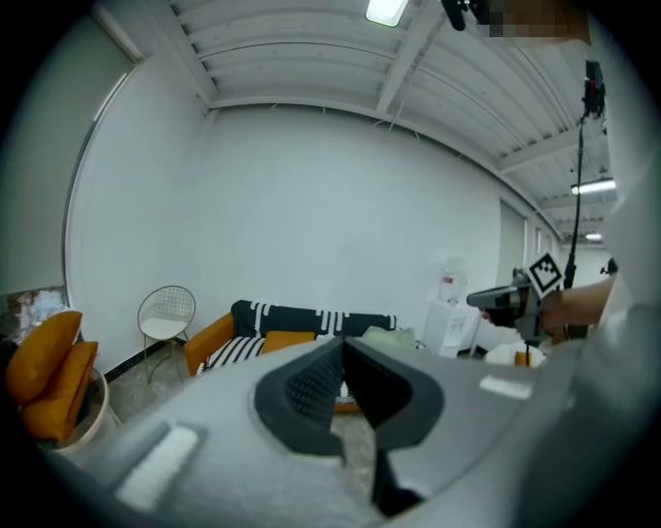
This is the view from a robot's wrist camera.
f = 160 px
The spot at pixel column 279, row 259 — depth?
around 1.48 m
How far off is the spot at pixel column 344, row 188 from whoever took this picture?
around 1.51 m
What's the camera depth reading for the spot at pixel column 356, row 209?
around 1.54 m
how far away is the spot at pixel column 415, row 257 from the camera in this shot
around 1.64 m
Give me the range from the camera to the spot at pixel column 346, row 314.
around 1.56 m
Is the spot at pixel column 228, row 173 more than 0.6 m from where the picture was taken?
yes
